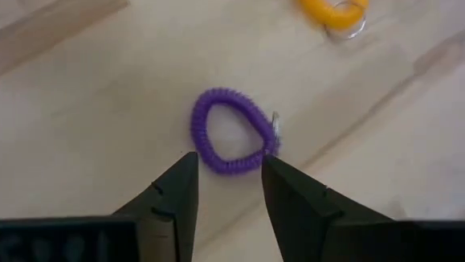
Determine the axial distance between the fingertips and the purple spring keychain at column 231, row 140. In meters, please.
0.049
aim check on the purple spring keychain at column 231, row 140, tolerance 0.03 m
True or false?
true
